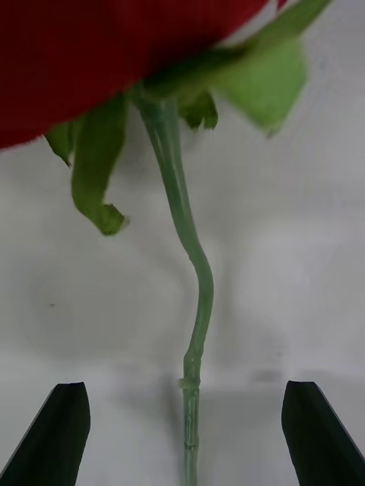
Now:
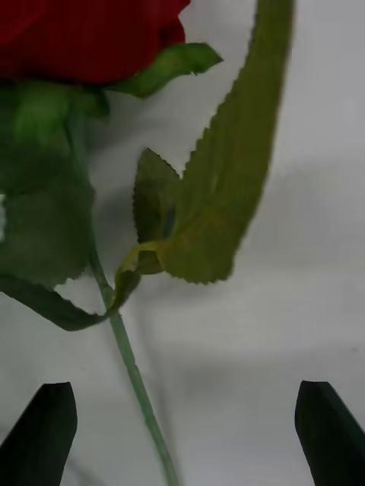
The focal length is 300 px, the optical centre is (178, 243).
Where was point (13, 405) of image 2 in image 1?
out of view
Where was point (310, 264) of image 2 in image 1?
out of view
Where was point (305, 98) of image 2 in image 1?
out of view
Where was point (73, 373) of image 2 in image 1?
out of view
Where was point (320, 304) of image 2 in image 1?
out of view
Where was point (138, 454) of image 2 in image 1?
out of view
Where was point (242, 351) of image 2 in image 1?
out of view
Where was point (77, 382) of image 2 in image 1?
out of view
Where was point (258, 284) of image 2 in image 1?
out of view
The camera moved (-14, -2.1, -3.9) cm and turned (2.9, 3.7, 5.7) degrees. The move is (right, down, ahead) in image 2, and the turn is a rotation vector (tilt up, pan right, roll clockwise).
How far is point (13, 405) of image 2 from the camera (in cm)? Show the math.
In image 1: out of view, so can't triangulate
Estimated depth ≈ 16.3 cm
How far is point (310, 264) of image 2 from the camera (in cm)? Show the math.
In image 1: out of view, so can't triangulate
Estimated depth ≈ 13.4 cm
